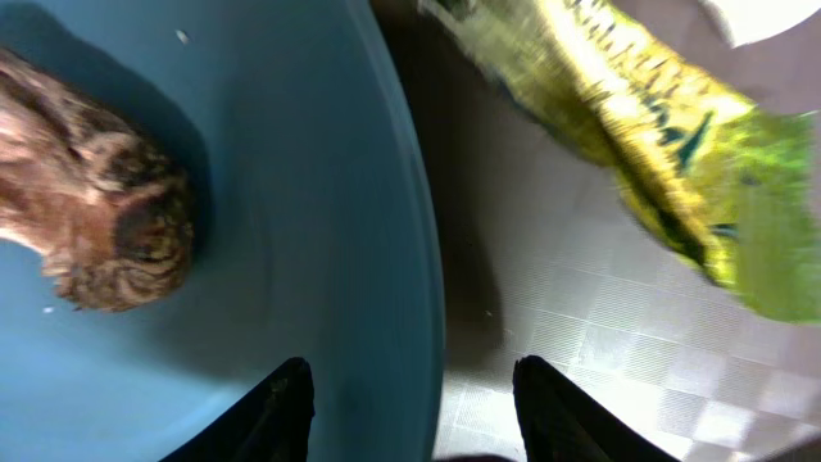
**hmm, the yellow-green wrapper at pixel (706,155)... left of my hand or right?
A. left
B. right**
B

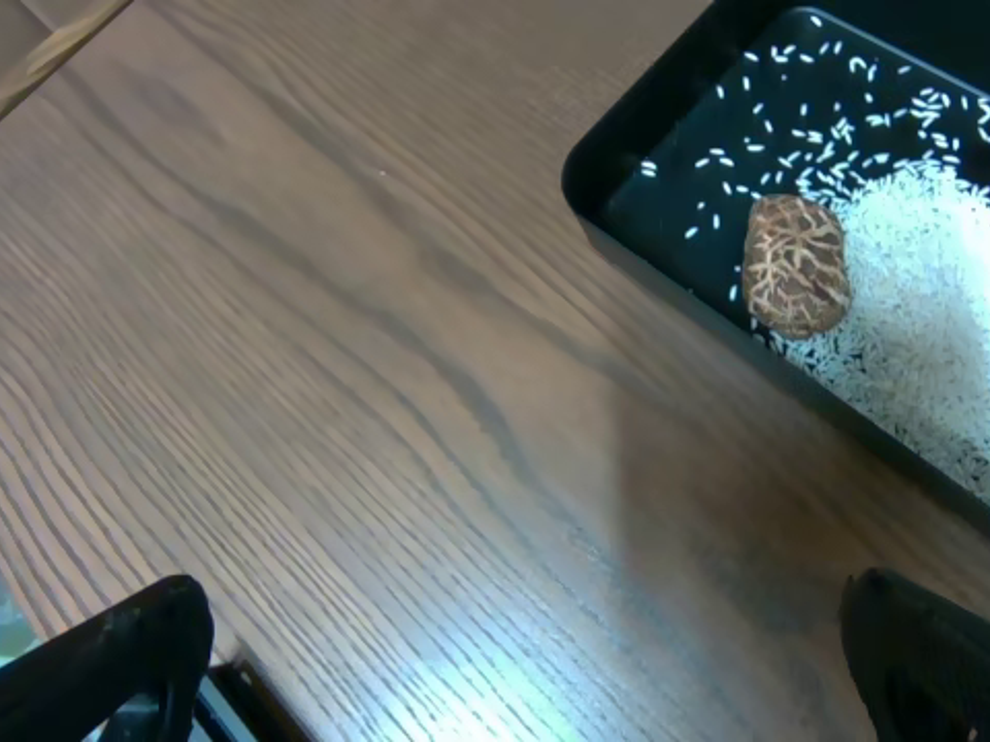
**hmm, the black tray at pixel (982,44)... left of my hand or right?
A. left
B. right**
B

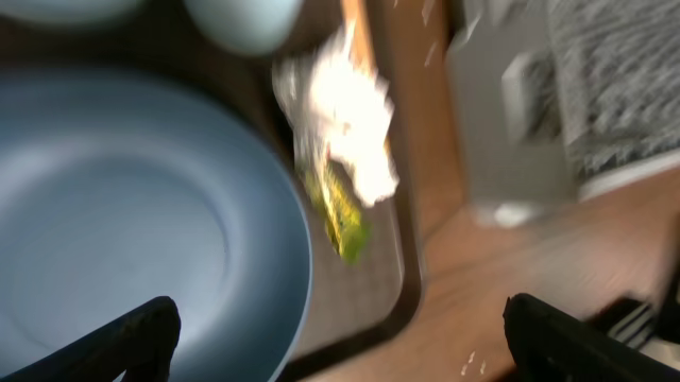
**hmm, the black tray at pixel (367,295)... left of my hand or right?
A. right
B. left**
A

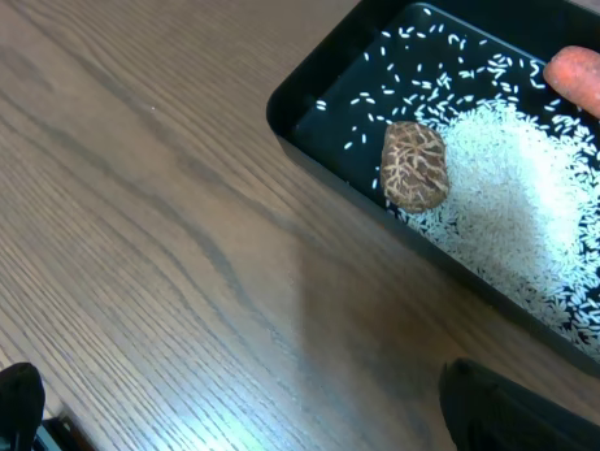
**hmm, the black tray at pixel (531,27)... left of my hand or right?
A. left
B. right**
B

